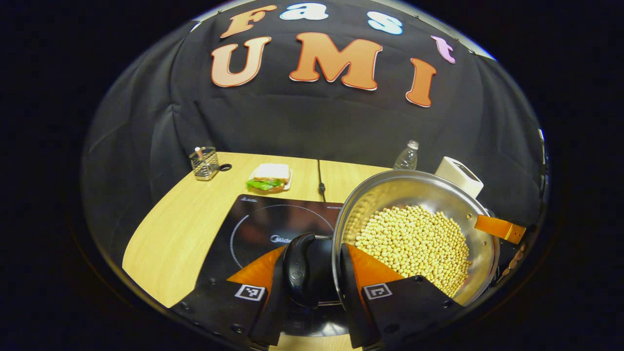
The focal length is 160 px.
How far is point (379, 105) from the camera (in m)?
0.532
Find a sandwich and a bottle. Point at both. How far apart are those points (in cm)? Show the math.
Sandwich: at (271, 176), depth ≈ 47.2 cm
Bottle: at (408, 157), depth ≈ 37.3 cm
Offset across the image ≈ 39.8 cm
Depth offset = 47.2 − 37.3 = 9.9 cm
Distance = √(offset across the image² + depth offset²) = √(39.8² + 9.9²) = 41.0 cm
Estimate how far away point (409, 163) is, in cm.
37.5
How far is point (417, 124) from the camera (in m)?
0.546
